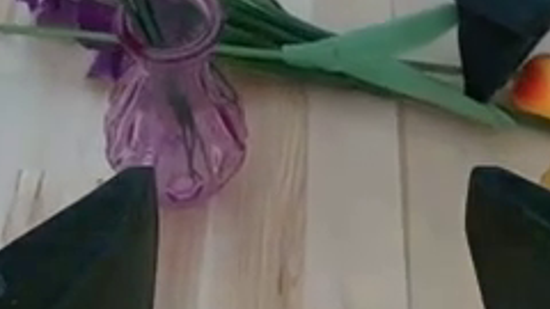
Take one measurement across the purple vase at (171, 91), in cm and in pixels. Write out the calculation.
Real size ≈ 5.0 cm
Edge pixels: (111, 91), (234, 91)
Size in the image = 234 − 111 = 123 px
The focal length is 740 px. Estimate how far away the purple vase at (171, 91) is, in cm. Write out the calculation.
Distance from the camera = focal length × real size / size in the image = 740 × 5.0 / 123 = 30.1 cm
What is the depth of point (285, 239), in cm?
32.8
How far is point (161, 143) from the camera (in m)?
0.30
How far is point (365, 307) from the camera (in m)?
0.31
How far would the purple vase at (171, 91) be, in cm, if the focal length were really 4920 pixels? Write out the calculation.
Distance from the camera = focal length × real size / size in the image = 4920 × 5.0 / 123 = 200.0 cm
